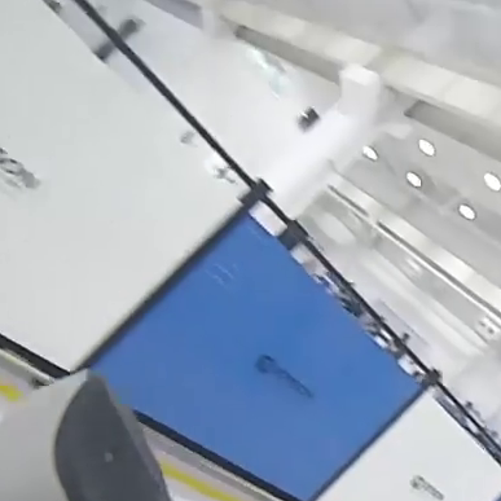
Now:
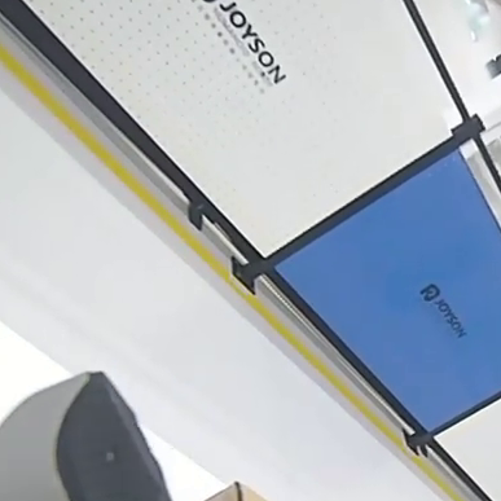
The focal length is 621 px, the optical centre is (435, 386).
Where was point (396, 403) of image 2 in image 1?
[262, 482]
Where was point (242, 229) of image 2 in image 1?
[33, 348]
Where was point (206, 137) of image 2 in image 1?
out of view
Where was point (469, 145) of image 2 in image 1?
[260, 209]
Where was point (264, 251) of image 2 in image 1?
[67, 365]
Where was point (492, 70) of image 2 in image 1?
[303, 126]
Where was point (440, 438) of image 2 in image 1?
out of view
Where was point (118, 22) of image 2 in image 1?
out of view
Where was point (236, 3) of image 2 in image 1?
out of view
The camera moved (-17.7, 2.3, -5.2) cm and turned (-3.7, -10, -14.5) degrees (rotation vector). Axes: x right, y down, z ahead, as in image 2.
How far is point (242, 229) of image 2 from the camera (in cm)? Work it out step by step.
Same point in image 1: (33, 348)
Lens distortion: too large to triangulate
Estimated depth ≈ 243.4 cm
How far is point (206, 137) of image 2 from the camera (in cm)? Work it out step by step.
Same point in image 1: out of view, so can't triangulate
Estimated depth ≈ 216.5 cm
